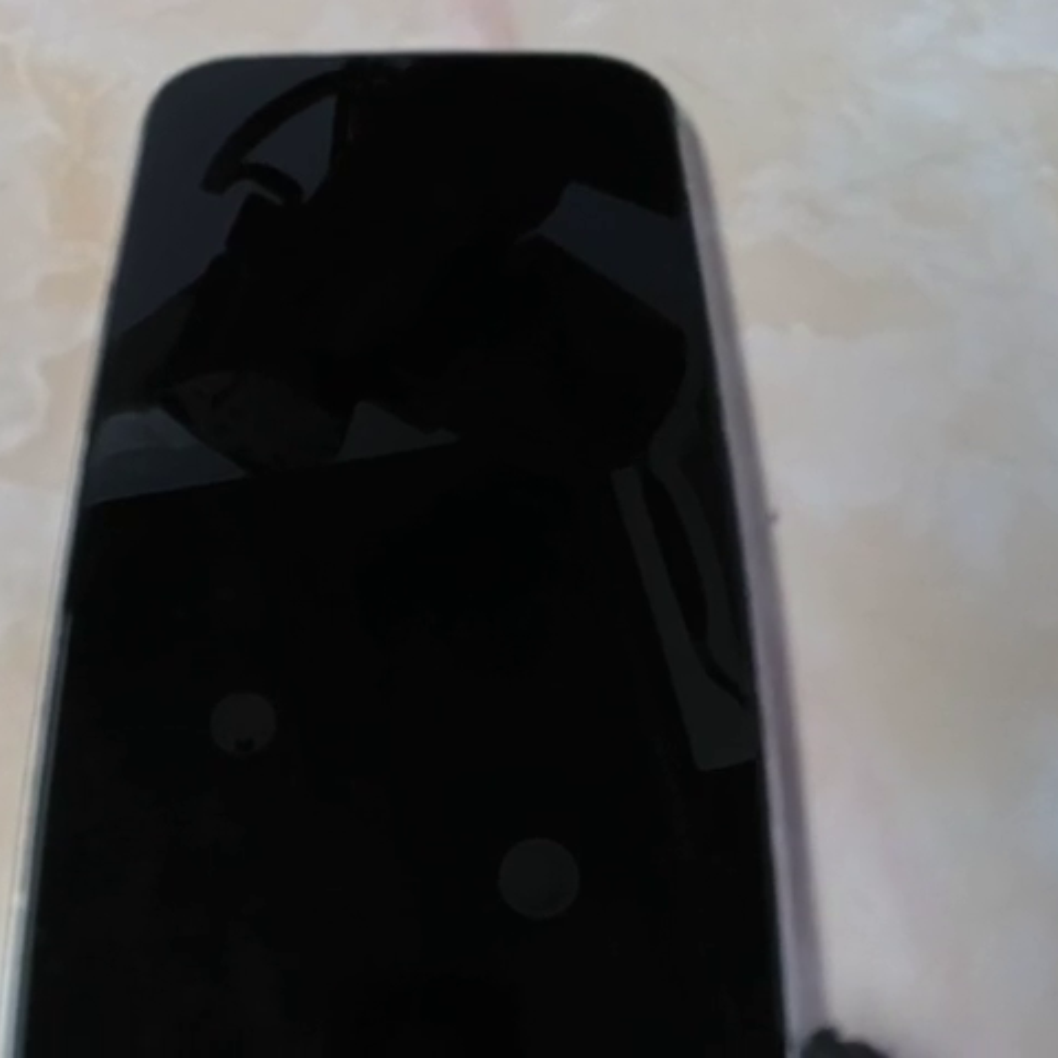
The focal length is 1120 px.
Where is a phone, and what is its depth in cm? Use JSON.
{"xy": [417, 765], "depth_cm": 11.2}
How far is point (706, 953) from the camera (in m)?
0.102
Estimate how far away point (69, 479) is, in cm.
12.9
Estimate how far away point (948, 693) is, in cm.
11.1
